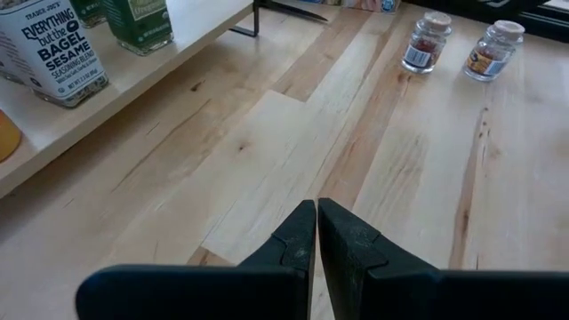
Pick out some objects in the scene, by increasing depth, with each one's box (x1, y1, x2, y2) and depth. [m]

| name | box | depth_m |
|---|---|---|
| small glass spice jar | [0, 0, 108, 108] | 0.190 |
| wooden shelf | [0, 0, 252, 197] | 0.205 |
| green spice container | [100, 0, 173, 56] | 0.252 |
| small glass spice jar | [402, 12, 452, 74] | 0.327 |
| small glass spice jar | [463, 20, 525, 82] | 0.328 |

